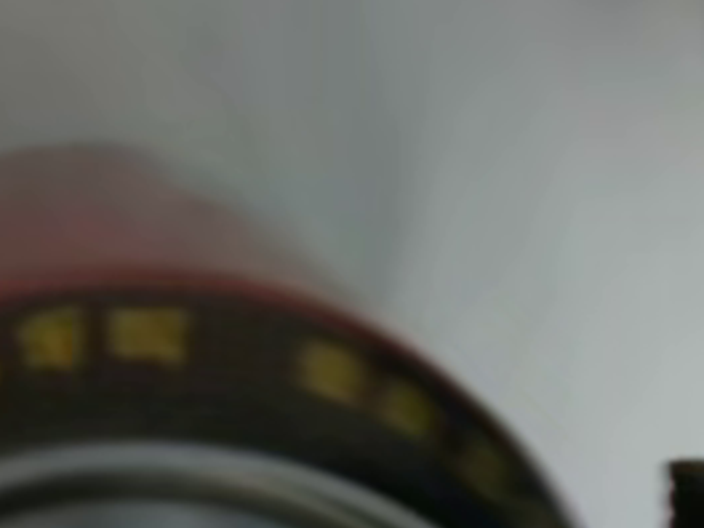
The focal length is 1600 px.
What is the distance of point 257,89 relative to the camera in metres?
0.163

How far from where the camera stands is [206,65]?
162 millimetres

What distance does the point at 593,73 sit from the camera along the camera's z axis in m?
0.170

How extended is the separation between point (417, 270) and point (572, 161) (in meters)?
0.020

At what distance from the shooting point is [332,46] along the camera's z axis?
0.163 meters

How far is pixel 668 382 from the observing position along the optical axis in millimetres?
178

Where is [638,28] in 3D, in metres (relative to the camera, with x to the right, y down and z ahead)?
(0.030, -0.025, 0.171)

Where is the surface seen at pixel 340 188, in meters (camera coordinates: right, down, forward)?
(-0.001, -0.008, 0.167)

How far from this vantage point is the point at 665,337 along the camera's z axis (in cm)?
17.7

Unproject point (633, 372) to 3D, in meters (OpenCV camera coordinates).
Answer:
(0.030, 0.012, 0.177)

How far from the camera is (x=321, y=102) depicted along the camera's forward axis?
164 mm

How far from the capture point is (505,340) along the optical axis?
17.4 cm

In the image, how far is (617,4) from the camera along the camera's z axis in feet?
0.557
